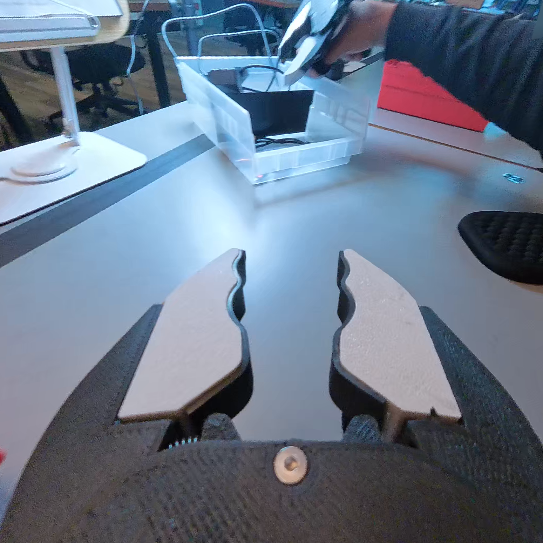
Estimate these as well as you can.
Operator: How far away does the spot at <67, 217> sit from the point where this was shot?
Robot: Its depth is about 35.2 cm.
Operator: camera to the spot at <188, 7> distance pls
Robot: 62.7 cm, roughly.
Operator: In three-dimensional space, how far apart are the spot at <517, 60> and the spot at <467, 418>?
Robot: My estimate is 48.7 cm.
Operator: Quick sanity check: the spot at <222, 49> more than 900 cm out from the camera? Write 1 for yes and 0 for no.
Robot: 0
